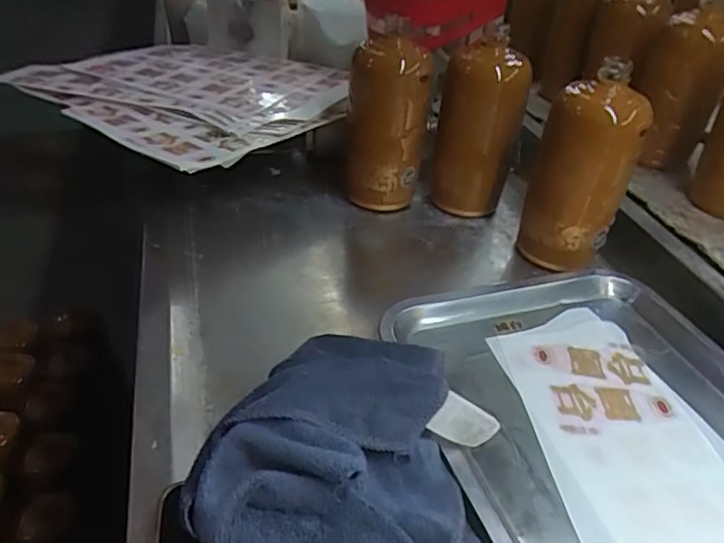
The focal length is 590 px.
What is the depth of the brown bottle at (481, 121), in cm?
62.2
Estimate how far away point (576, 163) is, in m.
0.511
